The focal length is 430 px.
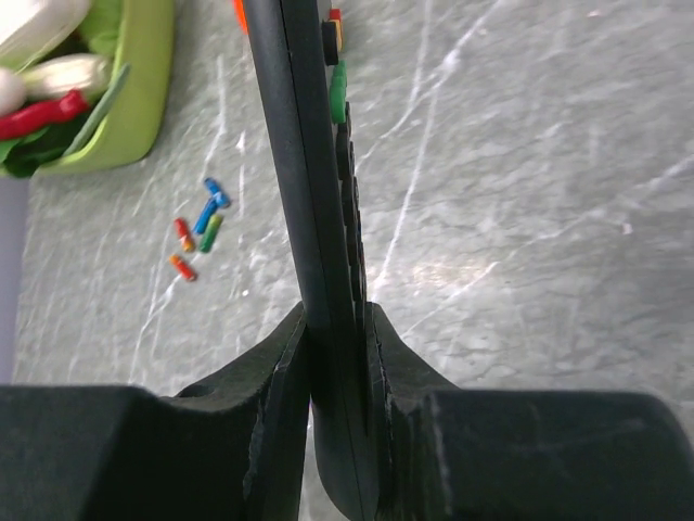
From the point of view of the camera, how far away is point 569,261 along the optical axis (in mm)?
282

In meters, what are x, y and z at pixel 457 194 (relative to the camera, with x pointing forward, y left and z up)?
(0.328, -0.079, 0.049)

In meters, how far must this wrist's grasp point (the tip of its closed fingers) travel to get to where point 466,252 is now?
0.193

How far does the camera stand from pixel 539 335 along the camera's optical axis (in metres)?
0.286

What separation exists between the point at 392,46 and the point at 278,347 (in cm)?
34.9

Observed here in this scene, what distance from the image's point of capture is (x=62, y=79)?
474mm

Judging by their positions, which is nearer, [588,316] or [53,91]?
[588,316]

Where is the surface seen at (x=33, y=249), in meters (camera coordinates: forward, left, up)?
(0.685, 0.523, 0.015)

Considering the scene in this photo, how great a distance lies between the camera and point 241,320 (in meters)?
0.428

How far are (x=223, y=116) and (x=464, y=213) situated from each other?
306mm

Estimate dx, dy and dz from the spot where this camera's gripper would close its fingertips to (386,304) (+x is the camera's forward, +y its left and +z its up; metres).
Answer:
(0.197, -0.031, -0.019)

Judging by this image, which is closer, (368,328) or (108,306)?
(368,328)

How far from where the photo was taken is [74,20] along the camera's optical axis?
44.1 centimetres

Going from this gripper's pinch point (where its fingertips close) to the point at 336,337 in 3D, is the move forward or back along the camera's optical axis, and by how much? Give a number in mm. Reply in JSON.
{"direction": "back", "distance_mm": 40}

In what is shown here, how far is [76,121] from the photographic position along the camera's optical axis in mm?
486

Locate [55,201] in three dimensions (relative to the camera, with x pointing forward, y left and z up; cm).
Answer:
(66.4, 47.1, 8.9)

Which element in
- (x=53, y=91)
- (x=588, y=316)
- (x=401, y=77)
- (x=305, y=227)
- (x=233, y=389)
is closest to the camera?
(x=233, y=389)

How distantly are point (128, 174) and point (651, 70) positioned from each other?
57.5 cm

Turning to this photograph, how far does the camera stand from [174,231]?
0.501 meters

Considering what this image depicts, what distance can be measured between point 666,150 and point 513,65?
12.1cm

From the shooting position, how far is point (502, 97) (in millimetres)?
319

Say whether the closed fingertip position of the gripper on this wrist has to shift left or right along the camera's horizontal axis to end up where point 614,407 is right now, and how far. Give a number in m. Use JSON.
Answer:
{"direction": "right", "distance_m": 0.026}

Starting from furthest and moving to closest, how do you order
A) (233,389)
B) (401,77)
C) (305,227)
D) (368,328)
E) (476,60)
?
1. (401,77)
2. (476,60)
3. (368,328)
4. (305,227)
5. (233,389)

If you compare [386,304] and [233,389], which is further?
[386,304]

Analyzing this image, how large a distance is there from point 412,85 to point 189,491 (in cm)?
37.2

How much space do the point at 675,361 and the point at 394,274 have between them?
19.2 centimetres

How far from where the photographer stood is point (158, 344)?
49.1 centimetres
